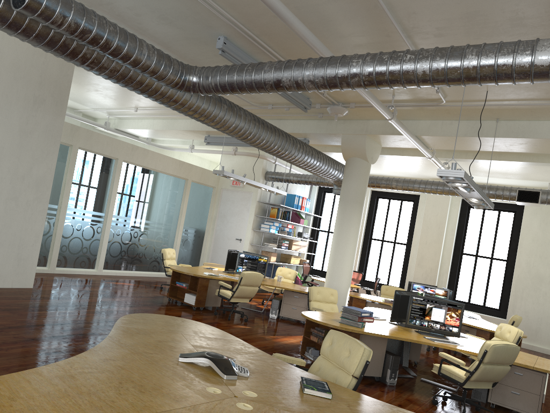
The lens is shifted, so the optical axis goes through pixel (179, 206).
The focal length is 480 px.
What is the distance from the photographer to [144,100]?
11.5m

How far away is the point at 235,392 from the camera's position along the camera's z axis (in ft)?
10.0

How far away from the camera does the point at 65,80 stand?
29.5 feet

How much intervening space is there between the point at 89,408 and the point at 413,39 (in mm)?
5644

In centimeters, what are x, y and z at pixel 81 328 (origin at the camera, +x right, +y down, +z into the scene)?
(-139, 173, 674)

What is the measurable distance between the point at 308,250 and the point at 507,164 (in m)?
7.48

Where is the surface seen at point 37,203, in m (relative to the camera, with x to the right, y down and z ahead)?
(-2.64, -0.06, 8.86)

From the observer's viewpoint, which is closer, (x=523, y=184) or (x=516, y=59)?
(x=516, y=59)

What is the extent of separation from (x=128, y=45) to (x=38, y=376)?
366cm

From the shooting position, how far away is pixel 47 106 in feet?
28.8

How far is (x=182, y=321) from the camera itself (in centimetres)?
489

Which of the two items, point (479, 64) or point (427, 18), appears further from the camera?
point (427, 18)

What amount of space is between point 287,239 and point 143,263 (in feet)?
17.0

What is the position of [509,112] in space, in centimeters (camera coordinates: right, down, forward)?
(534, -153, 772)

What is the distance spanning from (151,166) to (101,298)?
16.5 feet

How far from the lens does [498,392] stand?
648cm

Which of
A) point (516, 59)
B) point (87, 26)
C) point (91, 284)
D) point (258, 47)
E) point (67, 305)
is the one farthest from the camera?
point (91, 284)

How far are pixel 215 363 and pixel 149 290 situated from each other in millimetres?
7913

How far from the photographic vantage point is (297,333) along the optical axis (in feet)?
30.4

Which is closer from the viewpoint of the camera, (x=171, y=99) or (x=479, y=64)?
(x=479, y=64)

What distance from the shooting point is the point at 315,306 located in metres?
8.59

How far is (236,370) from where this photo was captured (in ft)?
11.3

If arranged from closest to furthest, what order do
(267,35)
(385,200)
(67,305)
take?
(267,35) < (67,305) < (385,200)
